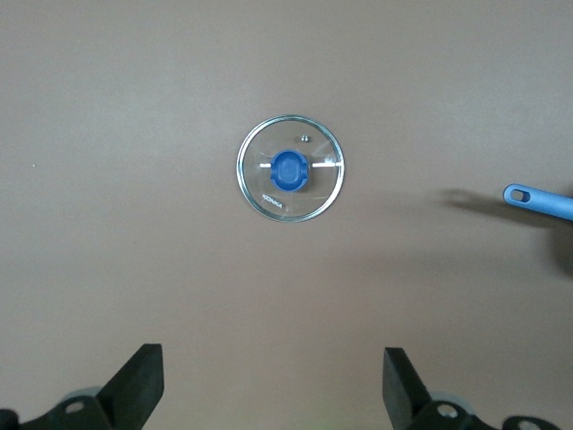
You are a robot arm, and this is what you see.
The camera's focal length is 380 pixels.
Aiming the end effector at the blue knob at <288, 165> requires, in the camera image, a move up.
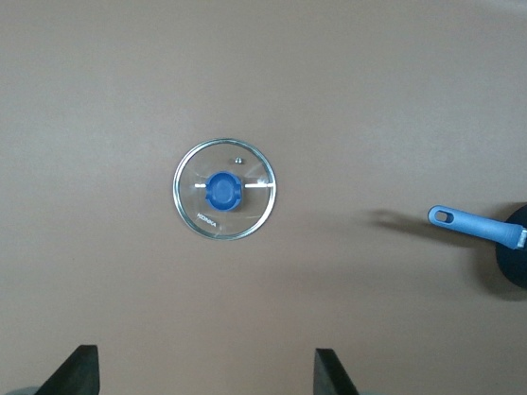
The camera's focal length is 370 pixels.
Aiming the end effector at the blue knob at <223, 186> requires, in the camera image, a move up.
